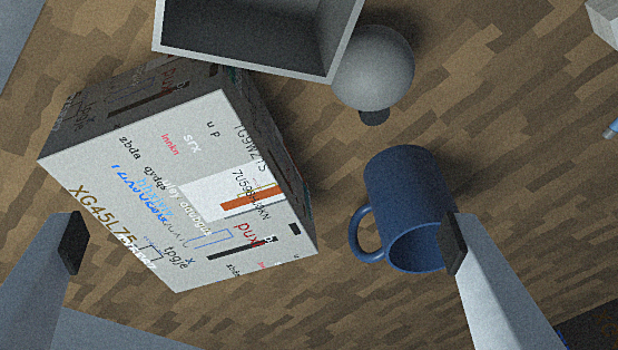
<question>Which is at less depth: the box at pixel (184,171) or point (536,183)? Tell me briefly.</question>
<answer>Pretty sure it's the box at pixel (184,171).</answer>
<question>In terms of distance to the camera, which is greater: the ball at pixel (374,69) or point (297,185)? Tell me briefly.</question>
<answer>point (297,185)</answer>
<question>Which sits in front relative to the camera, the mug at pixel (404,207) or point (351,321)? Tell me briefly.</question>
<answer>the mug at pixel (404,207)</answer>
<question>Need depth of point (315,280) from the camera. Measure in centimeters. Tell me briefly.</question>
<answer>Point (315,280) sits about 62.1 cm away.</answer>
